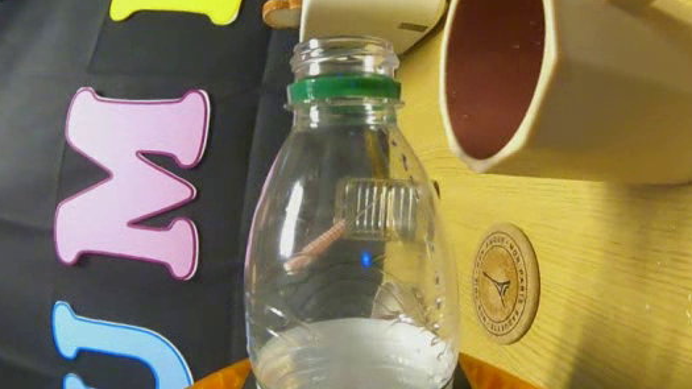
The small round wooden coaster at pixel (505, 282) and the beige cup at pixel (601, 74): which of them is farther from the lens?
The small round wooden coaster.
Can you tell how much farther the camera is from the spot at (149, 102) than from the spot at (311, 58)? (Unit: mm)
590 millimeters.
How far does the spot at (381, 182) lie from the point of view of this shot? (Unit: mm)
102 millimeters.
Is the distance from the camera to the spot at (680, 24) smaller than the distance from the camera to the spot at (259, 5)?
Yes.
